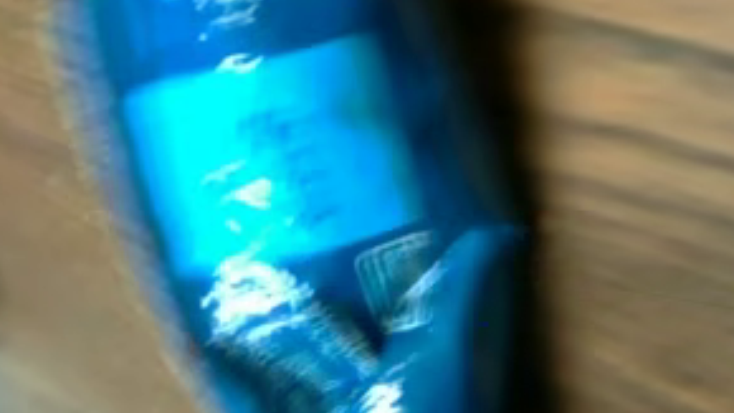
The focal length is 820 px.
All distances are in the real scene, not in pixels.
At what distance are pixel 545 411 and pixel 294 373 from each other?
0.03m

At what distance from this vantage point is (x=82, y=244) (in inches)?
7.84

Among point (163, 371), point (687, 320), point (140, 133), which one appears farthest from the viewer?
point (163, 371)

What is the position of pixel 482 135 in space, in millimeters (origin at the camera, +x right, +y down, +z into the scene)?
(12, -7, 86)

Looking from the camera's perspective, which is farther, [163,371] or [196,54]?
[163,371]

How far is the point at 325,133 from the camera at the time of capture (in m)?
0.08

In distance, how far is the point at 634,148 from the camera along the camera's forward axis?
0.07 m

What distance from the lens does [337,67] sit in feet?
0.27

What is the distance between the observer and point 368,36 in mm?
81

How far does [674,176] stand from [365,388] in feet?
0.12

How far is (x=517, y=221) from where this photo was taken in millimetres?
85

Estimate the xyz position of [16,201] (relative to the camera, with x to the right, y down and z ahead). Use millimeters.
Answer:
(-96, -1, 234)

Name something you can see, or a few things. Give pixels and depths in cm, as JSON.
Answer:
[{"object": "packet", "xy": [297, 186], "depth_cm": 8.5}]

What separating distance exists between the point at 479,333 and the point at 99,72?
52mm

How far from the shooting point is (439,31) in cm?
8.5

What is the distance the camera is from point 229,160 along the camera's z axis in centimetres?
8.8

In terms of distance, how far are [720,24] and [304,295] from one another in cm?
4.8
